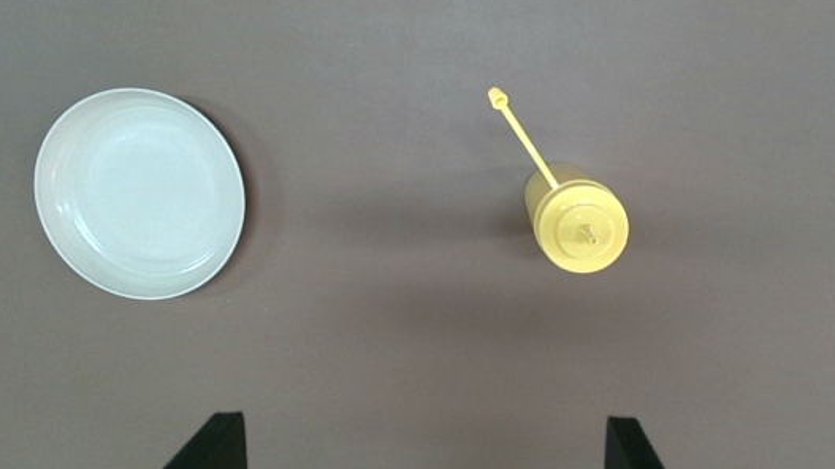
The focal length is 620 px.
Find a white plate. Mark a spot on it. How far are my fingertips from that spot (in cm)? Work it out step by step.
Where the fingertips would meet: at (430, 431), depth ≈ 16.4 cm
White plate: at (138, 178), depth ≈ 57.9 cm
Forward = object depth − fingertip depth = 57.9 − 16.4 = 41.5 cm
Right of the fingertips ≈ -30.6 cm
Down from the fingertips ≈ -8.9 cm
Distance = √(forward² + right² + down²) = √(41.5² + (-30.6)² + (-8.9)²) = 52.3 cm
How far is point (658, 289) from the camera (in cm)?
59.0
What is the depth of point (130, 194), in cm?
58.2
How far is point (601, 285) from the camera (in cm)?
59.1
